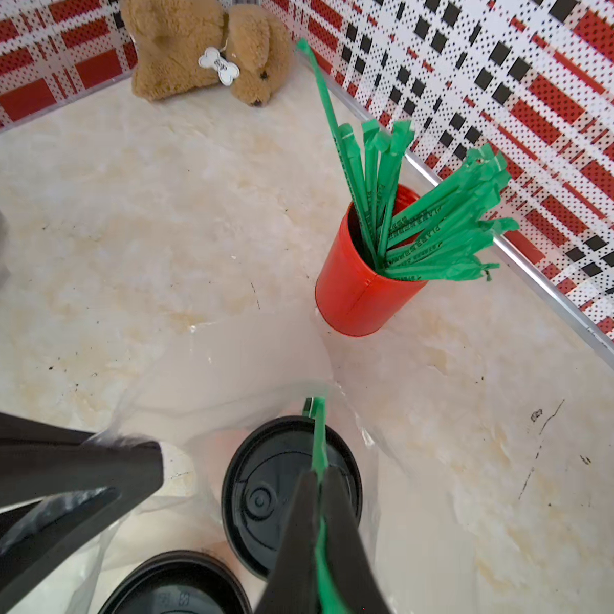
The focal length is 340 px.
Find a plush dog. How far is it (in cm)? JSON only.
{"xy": [176, 28], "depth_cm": 44.2}
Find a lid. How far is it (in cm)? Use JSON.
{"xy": [271, 459], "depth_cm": 21.1}
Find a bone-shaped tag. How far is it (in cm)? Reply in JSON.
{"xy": [210, 60], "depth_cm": 47.9}
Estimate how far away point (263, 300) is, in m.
0.44
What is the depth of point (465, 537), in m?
0.38
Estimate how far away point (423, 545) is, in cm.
37.4
